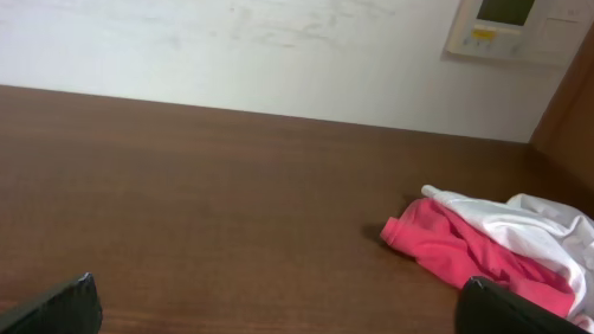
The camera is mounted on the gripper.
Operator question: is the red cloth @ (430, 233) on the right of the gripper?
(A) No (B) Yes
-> B
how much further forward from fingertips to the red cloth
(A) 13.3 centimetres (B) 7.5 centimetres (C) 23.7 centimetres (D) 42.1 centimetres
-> C
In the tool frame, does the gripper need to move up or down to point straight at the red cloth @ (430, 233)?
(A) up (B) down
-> B
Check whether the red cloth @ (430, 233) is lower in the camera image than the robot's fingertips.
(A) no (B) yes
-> A
